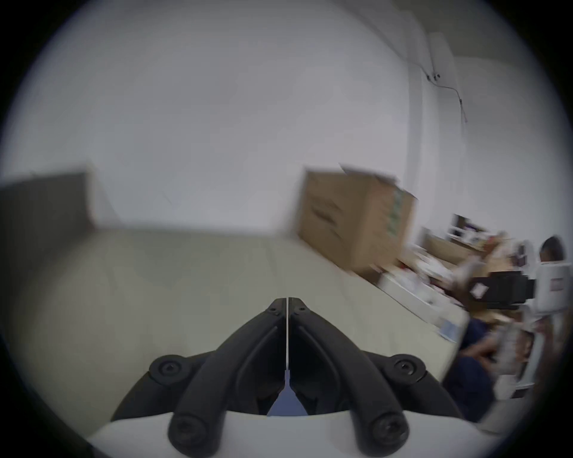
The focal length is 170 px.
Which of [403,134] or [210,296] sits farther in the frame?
[403,134]

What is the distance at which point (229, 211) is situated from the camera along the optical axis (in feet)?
3.485

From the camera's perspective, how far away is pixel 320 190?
104.3 cm

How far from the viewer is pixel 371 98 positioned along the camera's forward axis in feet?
4.037

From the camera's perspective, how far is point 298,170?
1.197 meters

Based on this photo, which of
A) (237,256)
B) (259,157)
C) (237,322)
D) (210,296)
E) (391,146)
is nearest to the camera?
(237,322)

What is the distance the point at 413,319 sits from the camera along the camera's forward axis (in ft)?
1.556

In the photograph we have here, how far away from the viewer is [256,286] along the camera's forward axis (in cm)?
57.9

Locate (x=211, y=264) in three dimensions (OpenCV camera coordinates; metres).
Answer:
(-0.309, 0.142, 0.645)

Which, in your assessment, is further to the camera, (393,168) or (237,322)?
(393,168)

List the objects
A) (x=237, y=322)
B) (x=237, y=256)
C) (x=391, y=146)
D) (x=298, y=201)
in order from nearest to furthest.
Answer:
(x=237, y=322)
(x=237, y=256)
(x=298, y=201)
(x=391, y=146)

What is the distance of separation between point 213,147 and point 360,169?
1.239 meters

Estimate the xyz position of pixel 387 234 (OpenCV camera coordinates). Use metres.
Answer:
(0.584, 0.026, 0.876)

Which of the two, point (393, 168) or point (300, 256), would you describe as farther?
point (393, 168)

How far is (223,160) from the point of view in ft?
3.117

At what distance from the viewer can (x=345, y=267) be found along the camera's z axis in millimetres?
827

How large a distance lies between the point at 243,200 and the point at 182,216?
16.28 inches

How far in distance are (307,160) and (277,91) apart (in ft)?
1.859

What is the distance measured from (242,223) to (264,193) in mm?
256

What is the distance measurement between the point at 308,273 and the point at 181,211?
0.831 meters

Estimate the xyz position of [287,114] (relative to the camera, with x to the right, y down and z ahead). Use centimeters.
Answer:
(0.7, -81.1, 101.2)

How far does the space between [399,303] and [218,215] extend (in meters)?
1.108

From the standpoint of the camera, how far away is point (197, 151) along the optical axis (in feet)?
2.820
